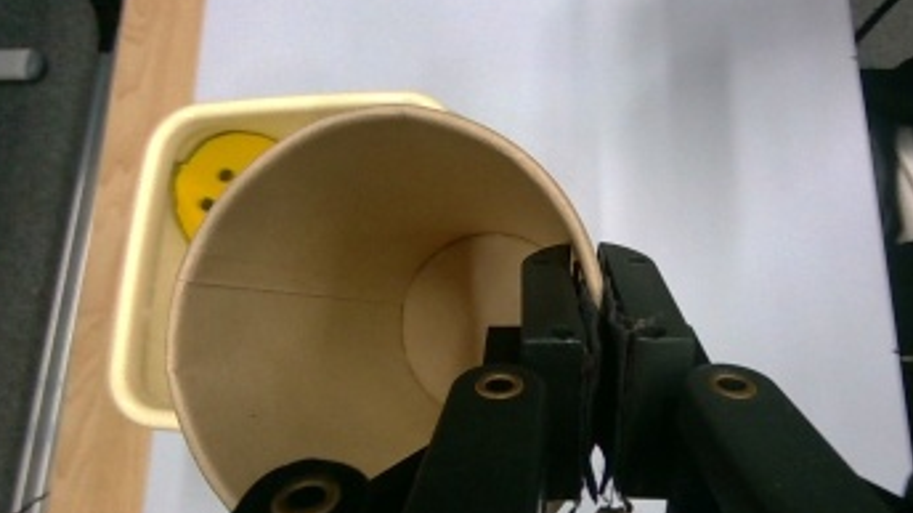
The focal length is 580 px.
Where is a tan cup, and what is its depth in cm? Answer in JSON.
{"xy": [364, 240], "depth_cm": 16.7}
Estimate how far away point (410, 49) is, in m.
0.44
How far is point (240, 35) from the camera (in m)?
0.47
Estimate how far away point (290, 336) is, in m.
0.15
